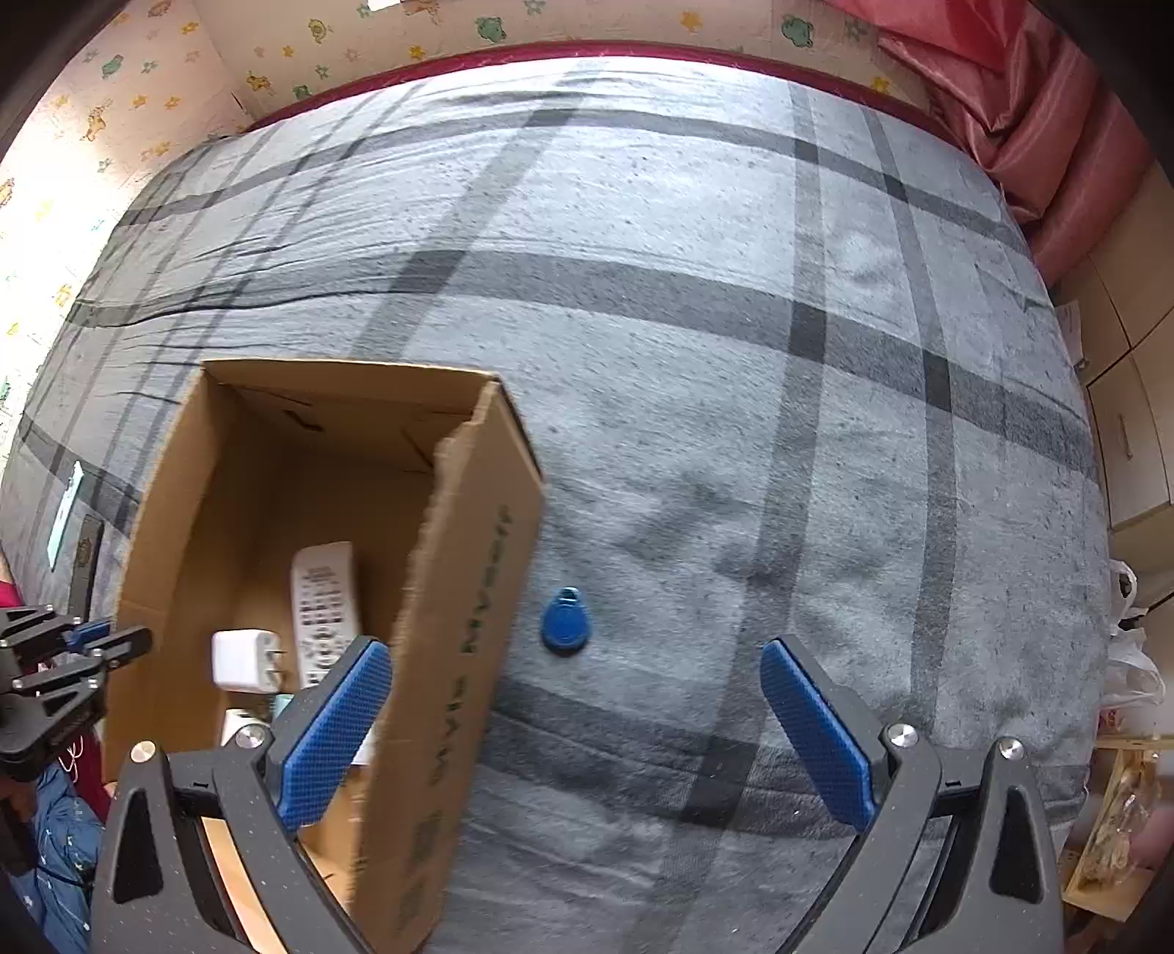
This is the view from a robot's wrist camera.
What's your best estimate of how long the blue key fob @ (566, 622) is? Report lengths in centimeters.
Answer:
3.7 cm
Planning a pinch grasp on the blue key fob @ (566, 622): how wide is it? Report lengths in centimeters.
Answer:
2.7 cm
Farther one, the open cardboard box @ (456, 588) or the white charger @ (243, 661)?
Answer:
the white charger
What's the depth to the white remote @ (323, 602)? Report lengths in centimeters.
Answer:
22.9 cm
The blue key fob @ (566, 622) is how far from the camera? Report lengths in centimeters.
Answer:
23.5 cm
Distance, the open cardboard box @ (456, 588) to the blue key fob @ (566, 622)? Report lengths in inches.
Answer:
3.6 in
